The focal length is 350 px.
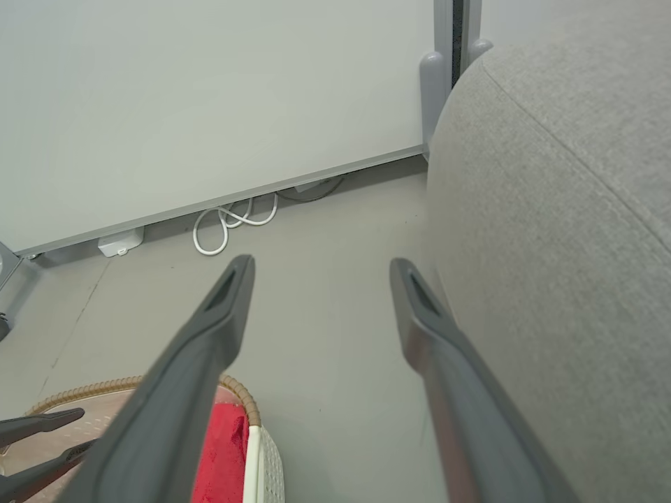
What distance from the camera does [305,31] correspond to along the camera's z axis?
507 mm

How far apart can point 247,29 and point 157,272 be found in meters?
0.493

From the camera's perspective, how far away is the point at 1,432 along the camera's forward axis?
0.906 ft

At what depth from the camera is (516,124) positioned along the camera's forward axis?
0.219 metres

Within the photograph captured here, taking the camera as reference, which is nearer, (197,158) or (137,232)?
(197,158)

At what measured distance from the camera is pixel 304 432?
43.7cm

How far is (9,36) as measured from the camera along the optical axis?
452mm

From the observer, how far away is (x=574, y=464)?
16.1 cm

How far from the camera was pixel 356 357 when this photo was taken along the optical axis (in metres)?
0.494

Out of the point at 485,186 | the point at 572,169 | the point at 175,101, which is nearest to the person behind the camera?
the point at 572,169

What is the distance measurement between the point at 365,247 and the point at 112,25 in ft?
1.711

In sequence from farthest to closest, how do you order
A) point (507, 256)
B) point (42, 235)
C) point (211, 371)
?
point (42, 235) → point (507, 256) → point (211, 371)

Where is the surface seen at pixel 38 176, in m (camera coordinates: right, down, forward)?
(-0.565, -0.143, 0.612)

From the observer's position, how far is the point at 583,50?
218mm

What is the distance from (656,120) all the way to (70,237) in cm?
92.9

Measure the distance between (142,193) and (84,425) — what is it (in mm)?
443

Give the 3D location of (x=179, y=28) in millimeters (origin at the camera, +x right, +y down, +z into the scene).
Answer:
(-229, -328, 483)

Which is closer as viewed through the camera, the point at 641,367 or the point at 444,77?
the point at 641,367

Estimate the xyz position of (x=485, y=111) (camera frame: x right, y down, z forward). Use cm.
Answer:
(11.0, -10.3, 25.2)

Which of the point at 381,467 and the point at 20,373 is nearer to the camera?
the point at 381,467

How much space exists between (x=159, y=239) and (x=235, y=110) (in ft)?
1.244

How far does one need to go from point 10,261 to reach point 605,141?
103.1 cm

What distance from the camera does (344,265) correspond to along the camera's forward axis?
0.615 m
